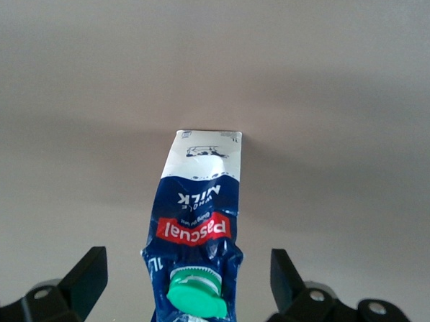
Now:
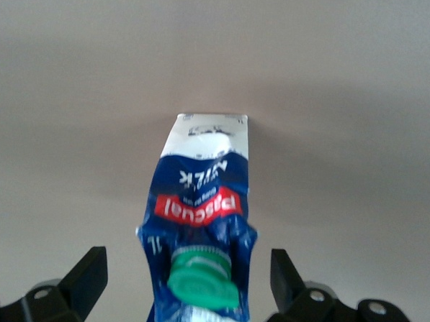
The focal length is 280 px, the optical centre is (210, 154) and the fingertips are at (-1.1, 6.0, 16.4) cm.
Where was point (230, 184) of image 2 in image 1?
[222, 208]
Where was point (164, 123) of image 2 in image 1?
[164, 136]
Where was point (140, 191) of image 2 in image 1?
[141, 199]
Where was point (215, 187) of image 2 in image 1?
[208, 211]
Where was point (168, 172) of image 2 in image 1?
[168, 193]
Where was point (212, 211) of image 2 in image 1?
[205, 233]
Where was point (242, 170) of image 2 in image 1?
[233, 193]
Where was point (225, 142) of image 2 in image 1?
[219, 165]
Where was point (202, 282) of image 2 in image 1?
[196, 297]
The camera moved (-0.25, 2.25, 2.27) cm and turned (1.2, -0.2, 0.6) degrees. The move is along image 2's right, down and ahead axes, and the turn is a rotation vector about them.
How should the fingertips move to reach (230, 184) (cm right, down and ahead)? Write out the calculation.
Match in image 1: (222, 208)
Lens distortion: small
Corrected for the turn = (222, 208) rotated by (-1.2, 0.2, -0.6) degrees = (224, 214)
Disparity in y = 214 - 184 = 30 px
Pixels from centre = 214 - 154 = 60 px
Depth = (focal length · move down - pixels from centre · move ahead) / disparity = (280 · 2.25 - 60 · 2.27) / 30 = (630 - 136.2) / 30 = 493.8 / 30 = 16.5 cm
Right of the camera = (x - centre x) · depth / focal length = (230 - 210) · 16.5 / 280 = 1.2 cm
Down from the camera = (y - centre y) · depth / focal length = (184 - 154) · 16.5 / 280 = 1.8 cm
Offset = (right, down, depth) - fingertips = (1.2, 1.8, 16.5) - (-1.1, 6.0, 16.4) = (2.3, -4.2, 0.1) cm
If I closed now, would that point be between the fingertips? no
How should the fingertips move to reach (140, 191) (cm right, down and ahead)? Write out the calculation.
Match in image 1: (141, 199)
Lens distortion: small
Corrected for the turn = (141, 199) rotated by (-1.2, 0.2, -0.6) degrees = (142, 206)
Disparity in y = 206 - 191 = 15 px
Pixels from centre = 206 - 154 = 52 px
Depth = (focal length · move down - pixels from centre · move ahead) / disparity = (280 · 2.25 - 52 · 2.27) / 15 = (630 - 118.04) / 15 = 511.96 / 15 = 34.1 cm
Right of the camera = (x - centre x) · depth / focal length = (140 - 210) · 34.1 / 280 = -8.5 cm
Down from the camera = (y - centre y) · depth / focal length = (191 - 154) · 34.1 / 280 = 4.5 cm
Offset = (right, down, depth) - fingertips = (-8.5, 4.5, 34.1) - (-1.1, 6.0, 16.4) = (-7.4, -1.5, 17.7) cm
If I closed now, would that point be between the fingertips? no
